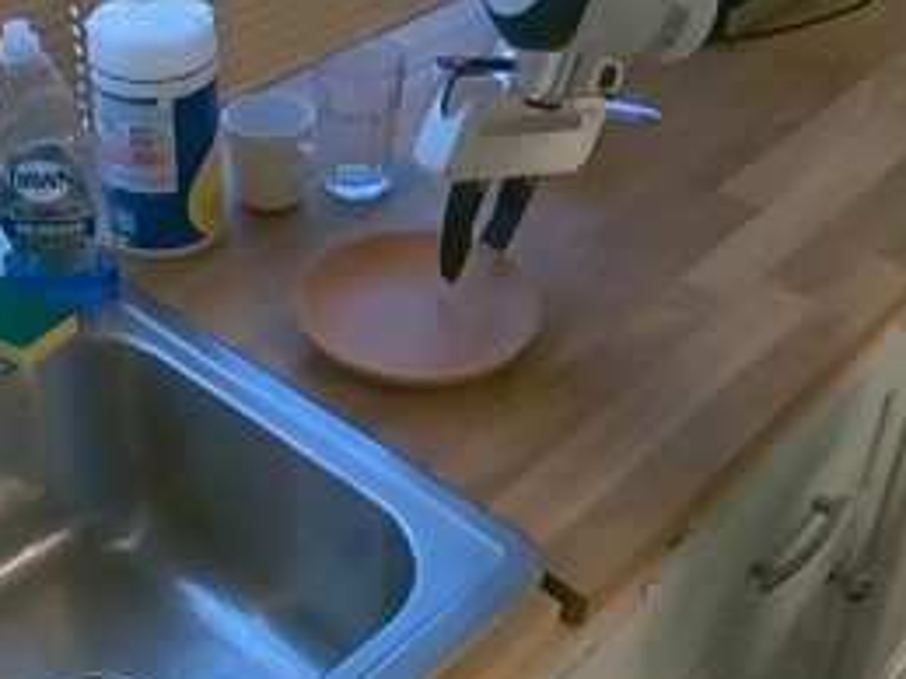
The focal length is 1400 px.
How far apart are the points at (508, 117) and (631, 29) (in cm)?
15.3
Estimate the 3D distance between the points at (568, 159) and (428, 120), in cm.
16.7
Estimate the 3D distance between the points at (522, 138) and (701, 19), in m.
0.182
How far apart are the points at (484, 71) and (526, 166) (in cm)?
10.8
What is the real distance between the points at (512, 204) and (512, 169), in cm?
5.3
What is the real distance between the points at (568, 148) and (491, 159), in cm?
10.3
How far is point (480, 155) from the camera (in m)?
1.080
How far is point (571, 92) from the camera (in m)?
1.082
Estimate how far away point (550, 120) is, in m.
1.132
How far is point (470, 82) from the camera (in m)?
1.057
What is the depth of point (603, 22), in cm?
94.6
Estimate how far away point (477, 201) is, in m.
1.116
